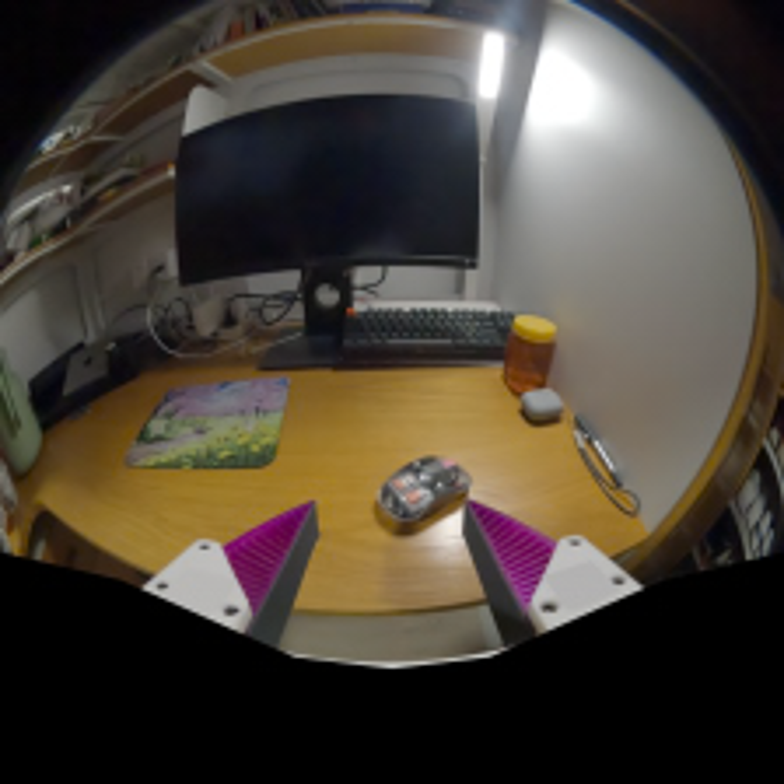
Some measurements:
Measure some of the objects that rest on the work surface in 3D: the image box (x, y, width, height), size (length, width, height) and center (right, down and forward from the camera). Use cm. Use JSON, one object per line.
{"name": "transparent computer mouse", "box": [378, 455, 94, 67], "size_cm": [9.2, 5.5, 2.7], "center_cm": [3.3, 10.4, 30.8]}

